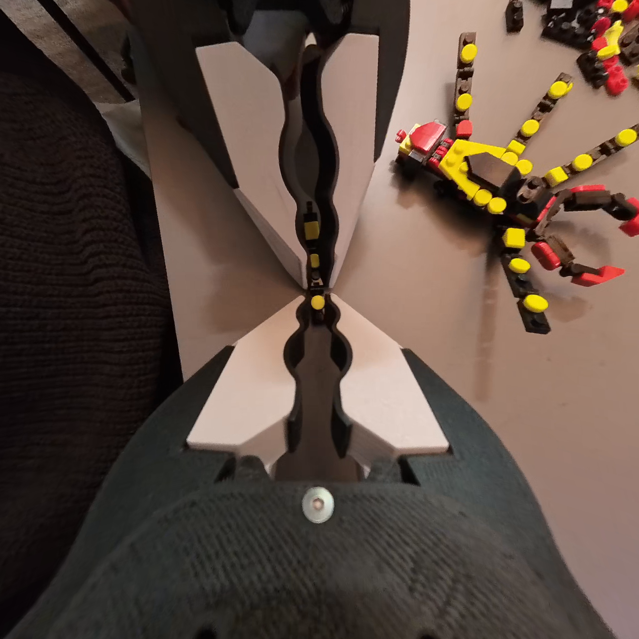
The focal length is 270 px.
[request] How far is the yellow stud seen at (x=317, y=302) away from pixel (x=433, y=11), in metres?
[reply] 0.203 metres
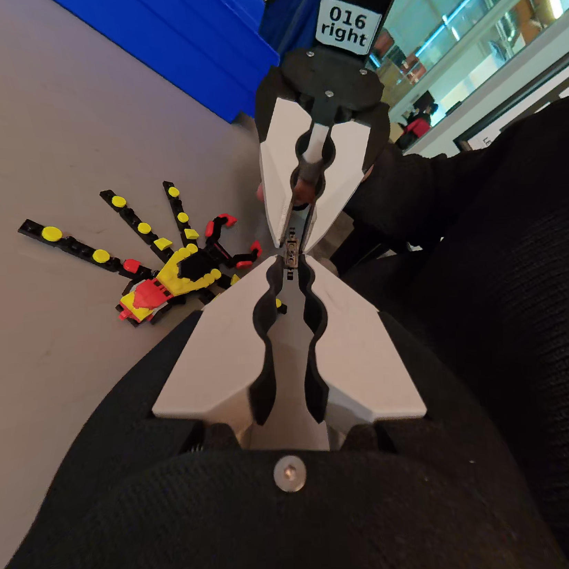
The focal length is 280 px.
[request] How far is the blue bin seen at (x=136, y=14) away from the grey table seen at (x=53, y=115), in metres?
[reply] 0.163 metres
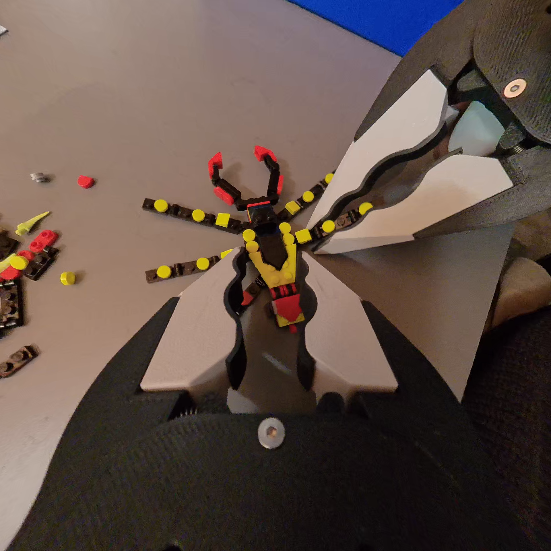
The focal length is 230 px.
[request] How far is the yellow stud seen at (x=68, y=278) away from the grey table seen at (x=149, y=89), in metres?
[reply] 0.162 metres
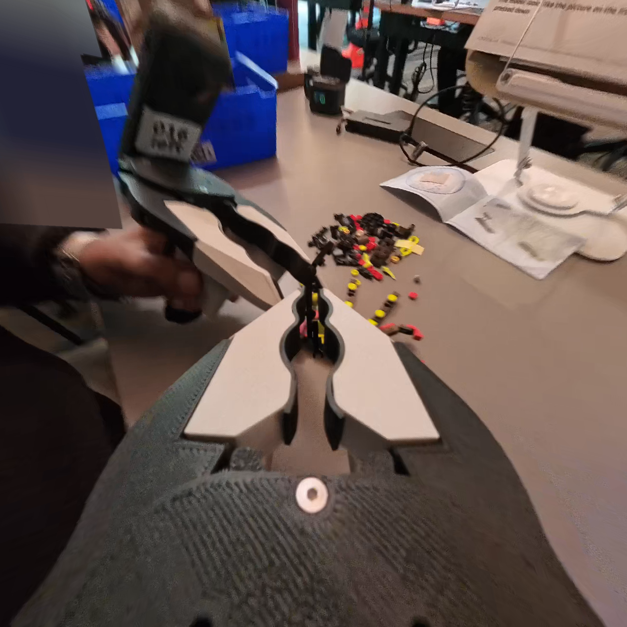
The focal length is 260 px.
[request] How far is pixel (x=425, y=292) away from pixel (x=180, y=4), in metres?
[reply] 0.561 metres
